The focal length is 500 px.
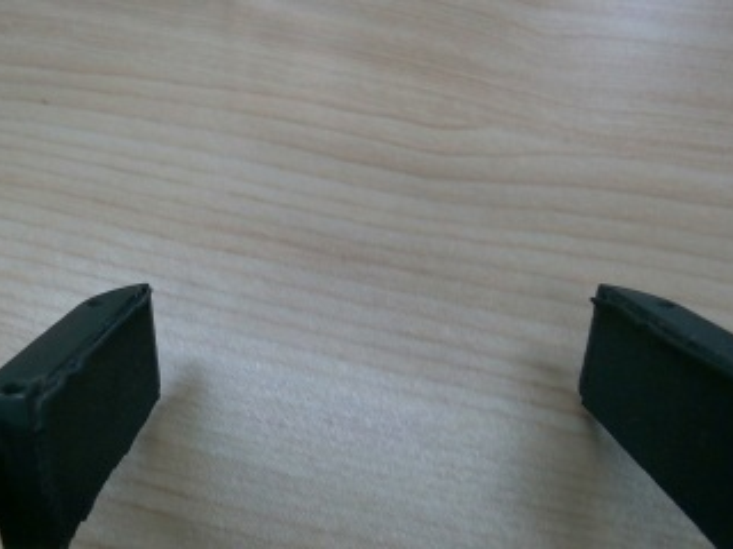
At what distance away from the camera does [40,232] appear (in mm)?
119

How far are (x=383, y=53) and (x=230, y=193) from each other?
69 millimetres

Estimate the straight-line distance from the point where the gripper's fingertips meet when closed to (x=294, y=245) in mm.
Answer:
24

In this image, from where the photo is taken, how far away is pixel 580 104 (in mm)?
151

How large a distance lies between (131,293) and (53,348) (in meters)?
0.019

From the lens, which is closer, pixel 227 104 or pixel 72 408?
pixel 72 408

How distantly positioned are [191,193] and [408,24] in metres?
0.093

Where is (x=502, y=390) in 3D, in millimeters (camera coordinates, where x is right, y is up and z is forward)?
(29, -25, 109)

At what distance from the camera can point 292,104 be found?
5.70 inches

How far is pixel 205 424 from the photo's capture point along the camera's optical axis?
0.331 feet

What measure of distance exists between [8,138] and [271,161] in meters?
0.076

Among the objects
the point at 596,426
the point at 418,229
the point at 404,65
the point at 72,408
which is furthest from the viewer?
the point at 404,65

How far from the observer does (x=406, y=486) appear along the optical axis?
0.322 ft

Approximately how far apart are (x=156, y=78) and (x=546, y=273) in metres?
0.125

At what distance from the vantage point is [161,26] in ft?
0.522

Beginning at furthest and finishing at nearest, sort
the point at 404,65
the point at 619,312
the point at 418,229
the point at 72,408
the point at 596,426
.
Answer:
1. the point at 404,65
2. the point at 418,229
3. the point at 596,426
4. the point at 619,312
5. the point at 72,408

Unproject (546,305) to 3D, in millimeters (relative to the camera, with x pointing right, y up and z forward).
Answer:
(41, -7, 119)

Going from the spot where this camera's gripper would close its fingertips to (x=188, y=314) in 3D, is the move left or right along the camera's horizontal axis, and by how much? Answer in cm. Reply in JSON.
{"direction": "left", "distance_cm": 4.0}

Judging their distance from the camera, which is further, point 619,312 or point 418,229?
point 418,229

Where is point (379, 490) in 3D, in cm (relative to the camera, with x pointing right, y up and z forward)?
(0.2, -4.2, 9.7)

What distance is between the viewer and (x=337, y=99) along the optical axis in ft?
0.481

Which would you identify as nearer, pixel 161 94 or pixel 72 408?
pixel 72 408

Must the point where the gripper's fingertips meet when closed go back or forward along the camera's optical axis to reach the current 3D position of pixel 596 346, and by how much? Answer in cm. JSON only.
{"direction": "back", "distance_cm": 2.6}

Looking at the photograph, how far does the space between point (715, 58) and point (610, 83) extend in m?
0.037

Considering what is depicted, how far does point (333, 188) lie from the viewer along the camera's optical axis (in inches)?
5.15

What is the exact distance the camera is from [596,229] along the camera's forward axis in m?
0.130

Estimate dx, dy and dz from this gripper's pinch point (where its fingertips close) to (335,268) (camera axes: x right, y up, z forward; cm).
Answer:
(-0.7, 0.8, 0.7)
